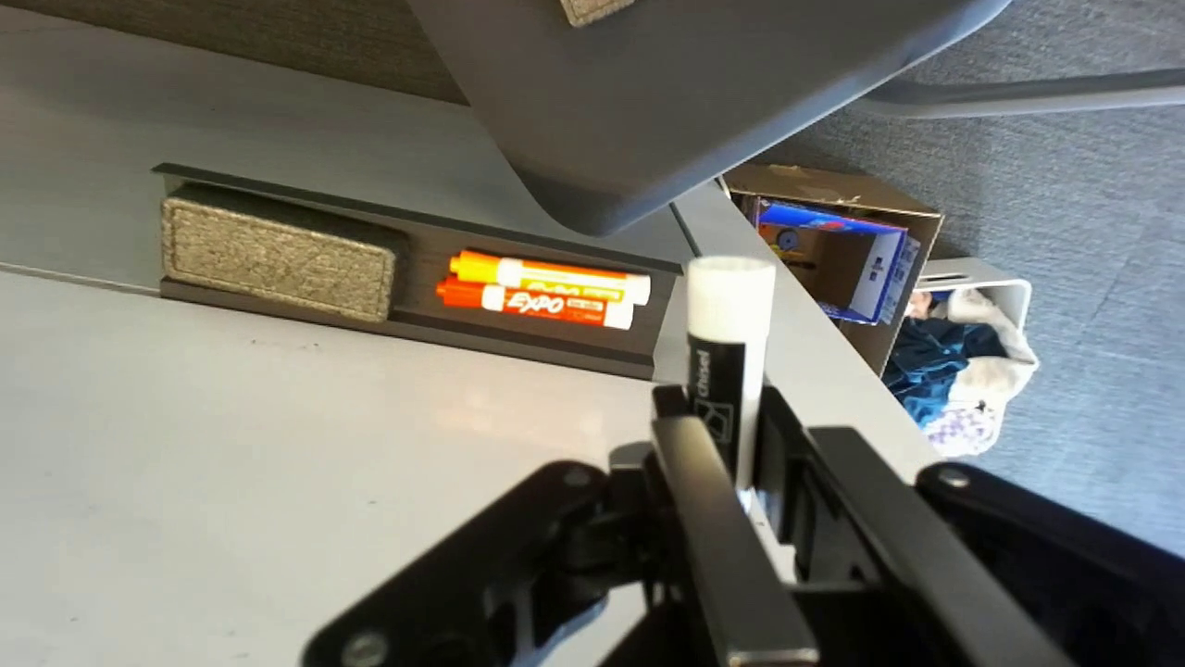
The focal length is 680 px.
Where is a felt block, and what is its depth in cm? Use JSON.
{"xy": [278, 254], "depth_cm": 38.9}
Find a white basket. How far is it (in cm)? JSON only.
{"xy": [981, 268], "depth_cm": 138.9}
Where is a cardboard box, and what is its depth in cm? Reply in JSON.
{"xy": [819, 182], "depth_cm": 121.8}
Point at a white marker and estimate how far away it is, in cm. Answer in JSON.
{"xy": [726, 362], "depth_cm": 14.5}
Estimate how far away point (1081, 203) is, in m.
1.400
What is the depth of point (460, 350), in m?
0.434
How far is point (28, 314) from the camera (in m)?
0.366
